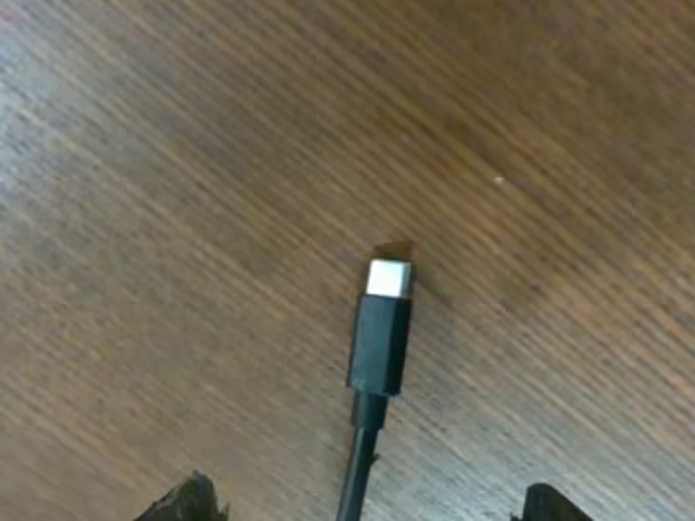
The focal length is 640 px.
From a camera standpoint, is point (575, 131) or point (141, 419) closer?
point (575, 131)

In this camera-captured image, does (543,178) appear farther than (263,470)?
No

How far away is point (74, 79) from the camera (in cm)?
12.6

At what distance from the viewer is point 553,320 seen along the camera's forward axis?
12.0cm

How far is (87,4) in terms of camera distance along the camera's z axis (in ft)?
0.40

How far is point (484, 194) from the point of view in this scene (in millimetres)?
118

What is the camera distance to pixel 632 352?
0.391 feet

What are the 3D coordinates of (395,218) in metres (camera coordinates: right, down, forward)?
(0.009, -0.008, 0.121)

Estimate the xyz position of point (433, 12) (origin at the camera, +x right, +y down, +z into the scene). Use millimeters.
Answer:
(15, -44, 113)

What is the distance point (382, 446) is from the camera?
131 millimetres

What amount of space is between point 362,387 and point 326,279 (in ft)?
0.07

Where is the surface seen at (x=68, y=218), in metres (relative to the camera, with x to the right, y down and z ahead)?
(-0.056, -0.008, 0.132)

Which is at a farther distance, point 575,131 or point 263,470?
point 263,470

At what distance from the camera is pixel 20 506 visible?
0.15 meters

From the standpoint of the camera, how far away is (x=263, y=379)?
13.2 centimetres

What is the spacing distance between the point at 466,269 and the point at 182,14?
0.232 ft

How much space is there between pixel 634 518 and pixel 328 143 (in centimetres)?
9.7

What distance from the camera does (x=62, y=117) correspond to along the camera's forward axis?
128 mm

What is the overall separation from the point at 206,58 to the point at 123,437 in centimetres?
8.1

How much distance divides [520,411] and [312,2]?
0.09 m

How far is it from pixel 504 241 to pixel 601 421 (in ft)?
0.13
